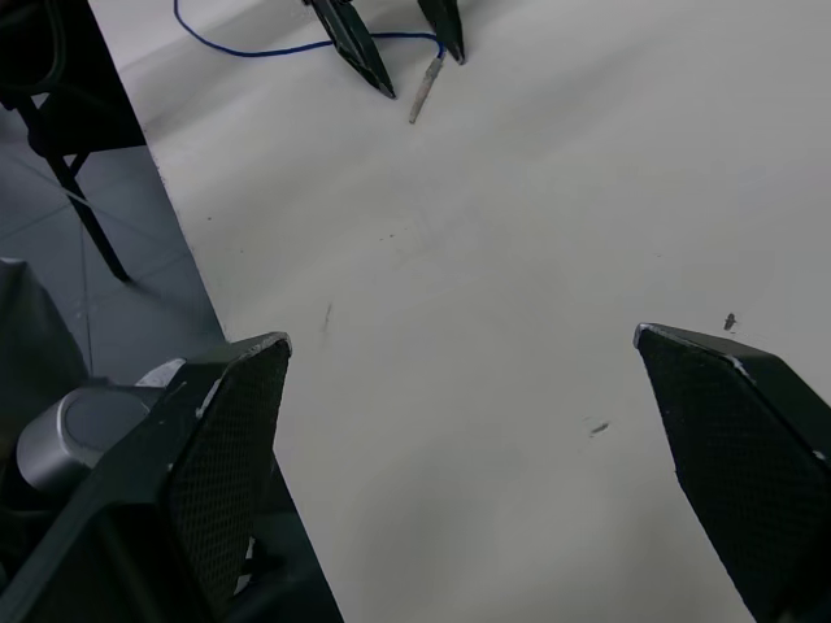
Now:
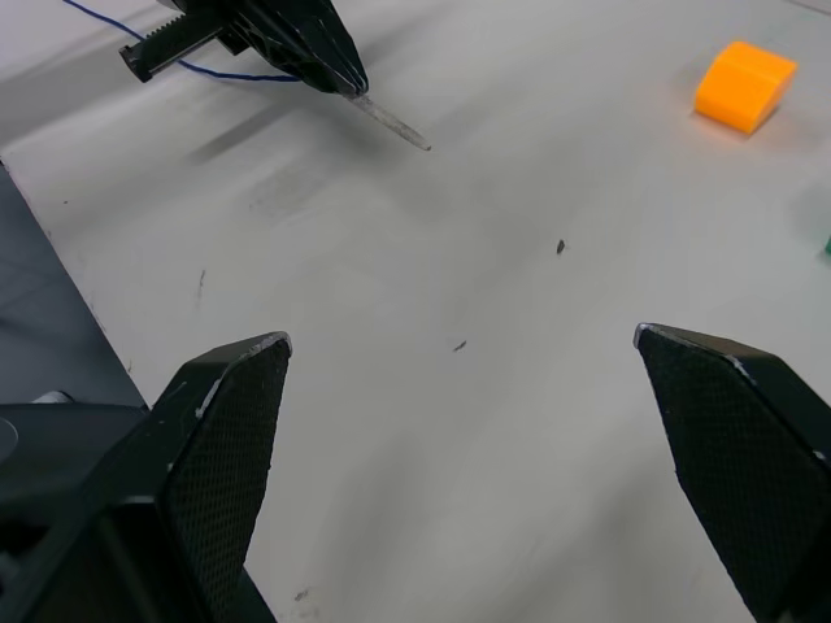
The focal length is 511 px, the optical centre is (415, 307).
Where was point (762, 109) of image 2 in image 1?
out of view
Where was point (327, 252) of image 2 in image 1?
[458, 301]
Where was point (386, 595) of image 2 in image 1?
out of view
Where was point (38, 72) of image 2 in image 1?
[198, 86]
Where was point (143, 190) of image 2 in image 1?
[280, 212]
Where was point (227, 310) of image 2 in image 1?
[352, 353]
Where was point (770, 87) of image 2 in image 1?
out of view
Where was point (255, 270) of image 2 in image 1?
[382, 312]
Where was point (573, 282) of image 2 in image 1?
hidden
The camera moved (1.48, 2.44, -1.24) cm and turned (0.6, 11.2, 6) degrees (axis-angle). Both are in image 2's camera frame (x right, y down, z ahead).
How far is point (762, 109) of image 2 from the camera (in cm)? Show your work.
Same point in image 1: out of view, so can't triangulate
Estimated depth ≈ 22.4 cm
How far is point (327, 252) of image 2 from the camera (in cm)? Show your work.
Same point in image 1: (458, 301)
Lens distortion: small
Corrected for the turn = (458, 301) rotated by (-0.6, -11.2, -6) degrees = (357, 307)
Shift in y = 307 - 252 = 55 px
Pixels from centre = 307 - 307 = 0 px
Depth = (focal length * move down - pixels from centre * move ahead) / shift = (511 * 2.44 - 0 * (-1.24)) / 55 = (1246.84 - 0) / 55 = 1246.84 / 55 = 22.7 cm
